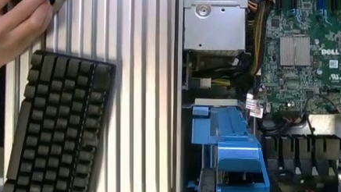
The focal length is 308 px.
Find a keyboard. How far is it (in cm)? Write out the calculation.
Position in the image: (57, 142)
Endpoints: (13, 144), (93, 161)
Apparent size = sqrt((93 - 13)^2 + (161 - 144)^2) = 82 px
Actual size: about 11.7 cm
Depth = focal length * actual size / apparent size = 308 * 11.7 / 82 = 43.9 cm
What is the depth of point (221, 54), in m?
0.383
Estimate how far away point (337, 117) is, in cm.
46.7
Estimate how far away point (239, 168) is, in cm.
10.9
